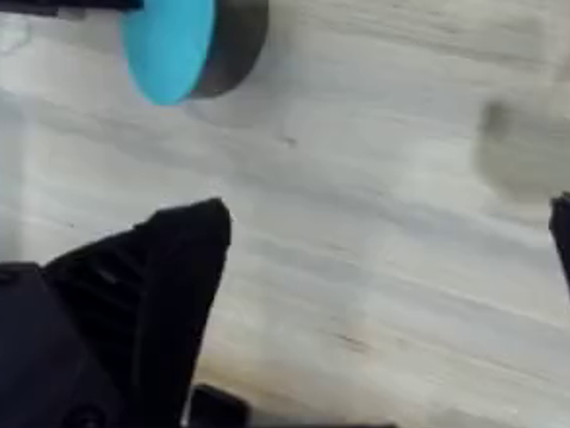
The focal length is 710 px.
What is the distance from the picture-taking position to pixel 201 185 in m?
0.505

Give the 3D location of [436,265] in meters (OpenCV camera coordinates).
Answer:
(0.095, 0.032, 0.440)

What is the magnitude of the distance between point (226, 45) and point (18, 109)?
188 millimetres

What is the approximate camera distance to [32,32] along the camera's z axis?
536mm

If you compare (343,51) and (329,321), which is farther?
(329,321)

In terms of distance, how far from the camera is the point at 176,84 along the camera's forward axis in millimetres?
443

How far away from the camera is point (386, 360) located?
0.474 meters

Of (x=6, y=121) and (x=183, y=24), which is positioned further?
(x=6, y=121)

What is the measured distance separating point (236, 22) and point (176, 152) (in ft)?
0.337

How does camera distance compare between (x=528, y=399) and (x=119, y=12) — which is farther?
(x=119, y=12)

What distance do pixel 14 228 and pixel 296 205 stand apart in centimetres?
24.9

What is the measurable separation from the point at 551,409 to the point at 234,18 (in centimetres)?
31.7

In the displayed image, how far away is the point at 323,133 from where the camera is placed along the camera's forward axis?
0.452m

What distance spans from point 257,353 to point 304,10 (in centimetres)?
24.1

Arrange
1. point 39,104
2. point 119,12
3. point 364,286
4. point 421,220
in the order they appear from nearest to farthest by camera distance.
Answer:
point 421,220
point 364,286
point 119,12
point 39,104

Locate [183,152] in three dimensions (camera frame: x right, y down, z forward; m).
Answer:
(-0.068, -0.043, 0.504)

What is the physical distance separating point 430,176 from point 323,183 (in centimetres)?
7.2

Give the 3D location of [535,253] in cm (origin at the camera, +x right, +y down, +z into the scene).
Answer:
(14.9, 2.4, 40.9)

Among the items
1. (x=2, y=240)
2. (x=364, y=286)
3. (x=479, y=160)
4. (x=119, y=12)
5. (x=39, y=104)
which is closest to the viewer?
(x=479, y=160)

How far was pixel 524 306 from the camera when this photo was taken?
42.1 centimetres

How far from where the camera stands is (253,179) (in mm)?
484

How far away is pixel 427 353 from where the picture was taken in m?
0.459

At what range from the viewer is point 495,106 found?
1.305 feet
